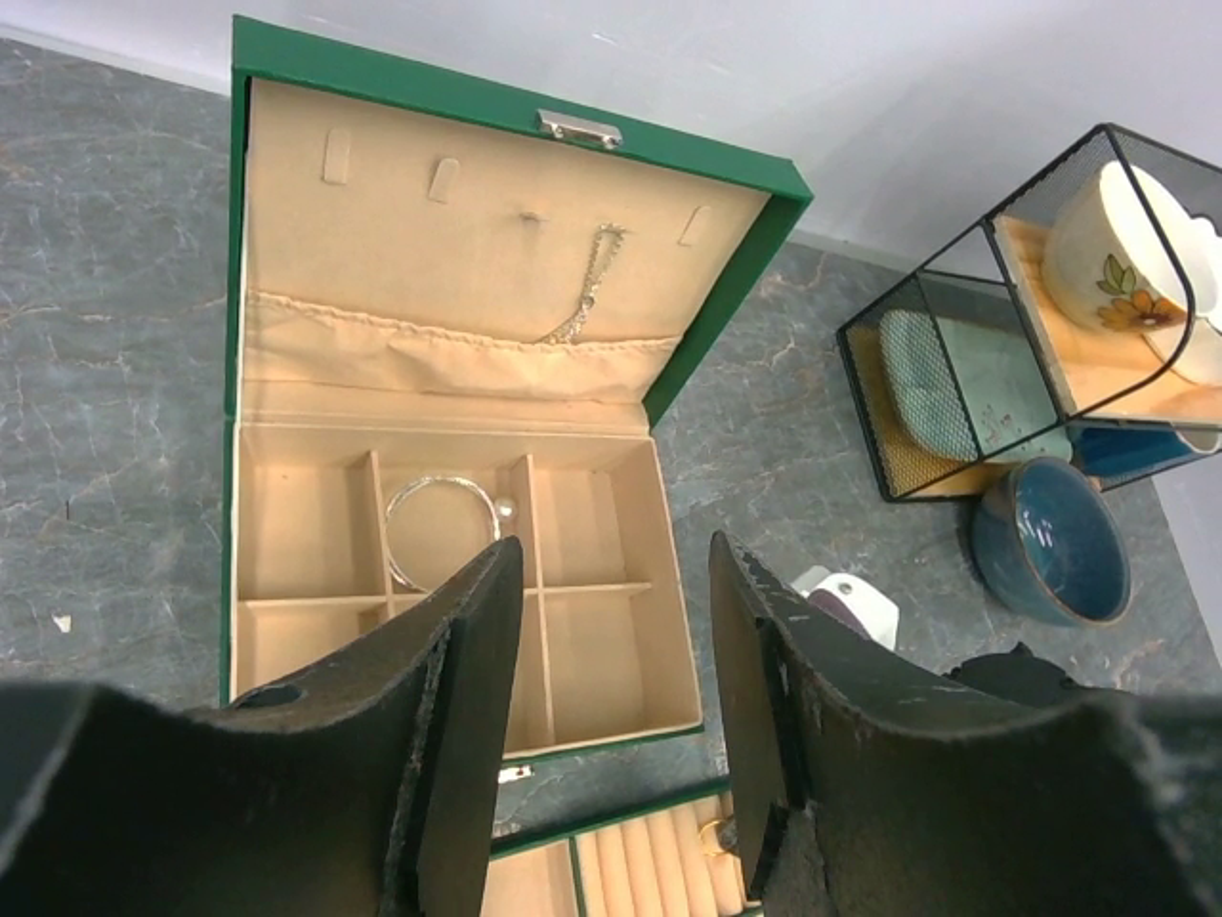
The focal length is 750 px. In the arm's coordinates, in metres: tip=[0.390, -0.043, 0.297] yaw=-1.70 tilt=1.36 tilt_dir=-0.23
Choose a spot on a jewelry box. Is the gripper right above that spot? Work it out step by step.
Jewelry box: pixel (485, 276)
Spot straight below the gripper: (379, 719)
Gap right in the picture ≈ 0.000 m
Gap up in the picture ≈ 0.177 m
Picture right, in the arm's axes = (cos(yaw), sin(yaw)) = (cos(-1.70), sin(-1.70)) = (-0.129, -0.992)
Picture up, in the arm's axes = (-sin(yaw), cos(yaw)) = (0.992, -0.129)
Move = gap right × picture right + gap up × picture up = 0.000 × (-0.129, -0.992) + 0.177 × (0.992, -0.129) = (0.176, -0.023) m
Target = tip + move = (0.390, -0.043) + (0.176, -0.023) = (0.566, -0.066) m
Distance to move = √(0.176² + (-0.023)²) = 0.177 m
Lined up (within 0.02 m)? 0.177 ≥ 0.02, so no
